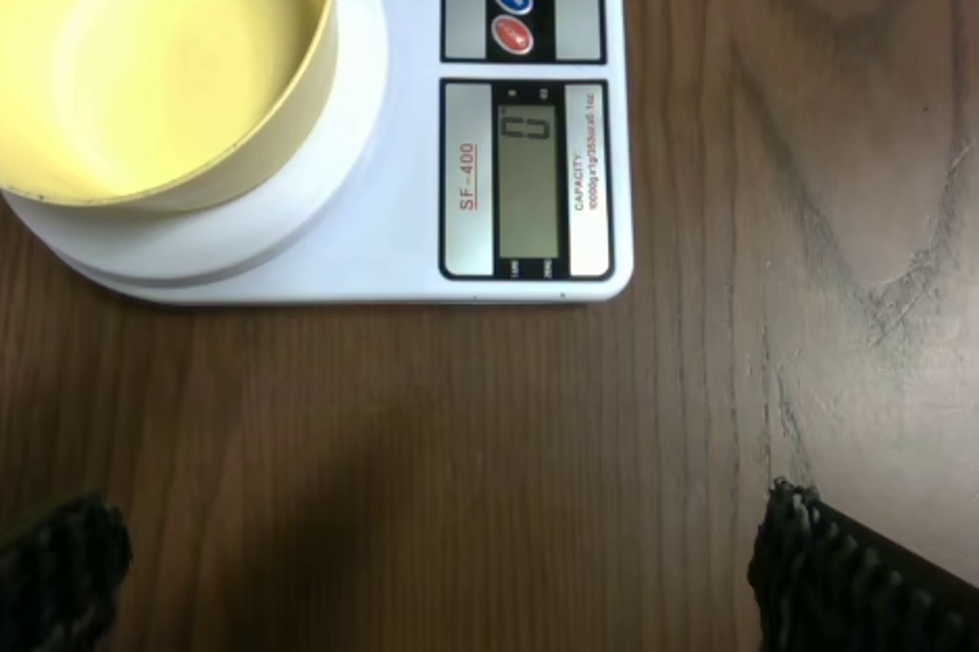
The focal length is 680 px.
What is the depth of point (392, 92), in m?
0.225
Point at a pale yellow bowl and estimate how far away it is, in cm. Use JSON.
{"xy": [121, 40], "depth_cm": 21.8}
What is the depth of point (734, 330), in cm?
22.0
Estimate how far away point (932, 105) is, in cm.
22.6
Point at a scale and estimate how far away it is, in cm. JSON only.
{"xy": [446, 198], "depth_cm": 21.8}
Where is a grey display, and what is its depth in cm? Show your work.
Location: (530, 146)
Edges: (529, 107), (529, 257)
Span in the image = 257 − 107 = 150 px
Real span ≈ 5.1 cm
Distance = focal length × real span / span in the image = 680 × 5.1 / 150 = 23.1 cm
